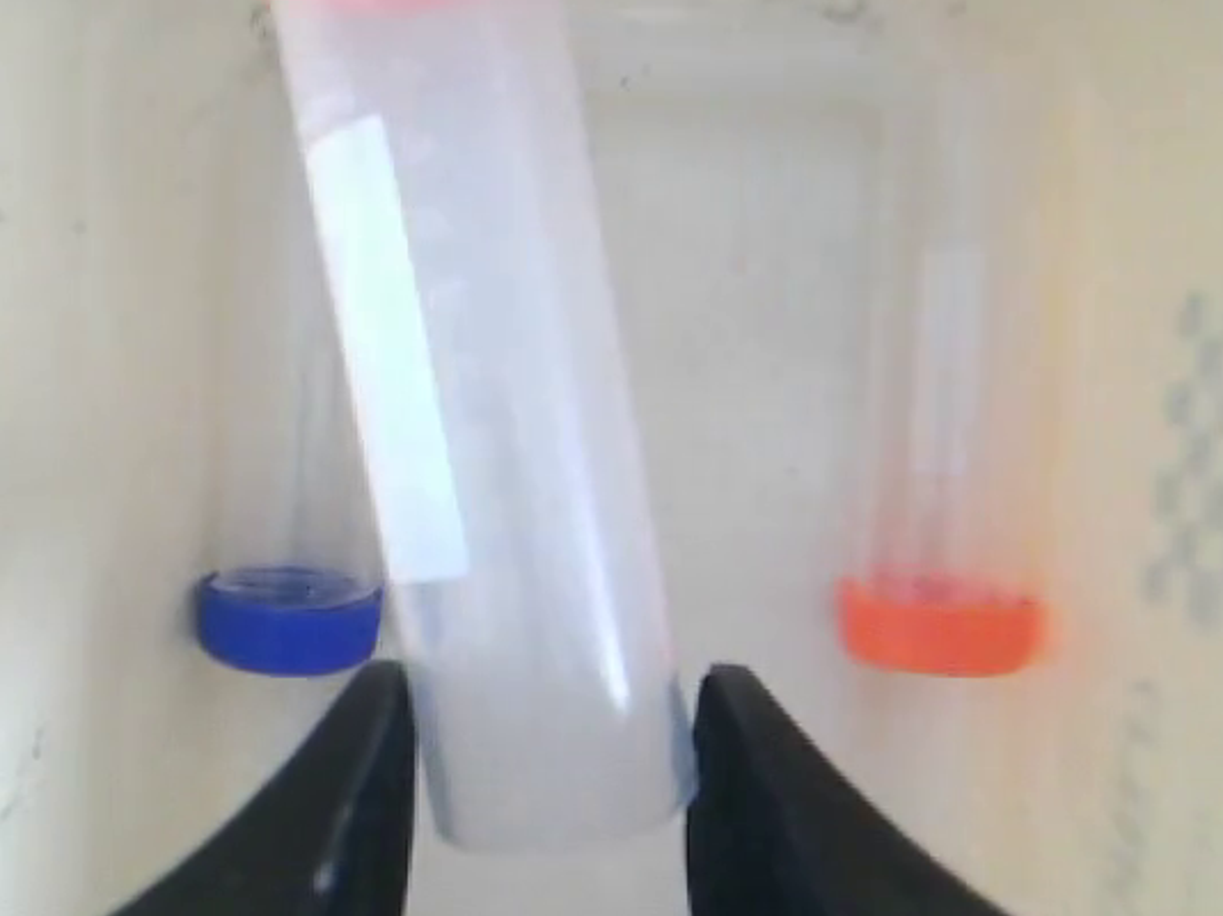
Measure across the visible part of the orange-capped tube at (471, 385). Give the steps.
True span ≈ 2.8 cm
Opposite edges: (353, 409), (622, 355)
Apparent span = sqrt((622 - 353)^2 + (409 - 355)^2) = 274 px
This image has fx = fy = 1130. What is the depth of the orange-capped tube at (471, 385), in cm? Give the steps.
Distance = focal length * true span / apparent span = 1130 * 2.8 / 274 = 11.5 cm
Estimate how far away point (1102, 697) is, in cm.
17.8
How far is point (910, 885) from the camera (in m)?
0.075
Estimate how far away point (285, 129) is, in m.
0.216
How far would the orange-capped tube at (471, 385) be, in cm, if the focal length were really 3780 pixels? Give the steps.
Distance = focal length * true span / apparent span = 3780 * 2.8 / 274 = 38.6 cm
